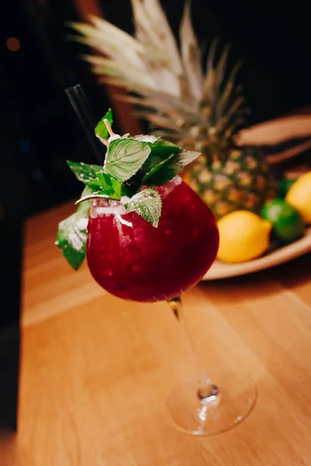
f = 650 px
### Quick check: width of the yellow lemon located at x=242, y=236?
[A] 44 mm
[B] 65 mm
[B]

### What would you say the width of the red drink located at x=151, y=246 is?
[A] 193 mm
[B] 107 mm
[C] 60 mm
[B]

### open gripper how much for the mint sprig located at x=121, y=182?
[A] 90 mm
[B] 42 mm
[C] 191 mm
[A]

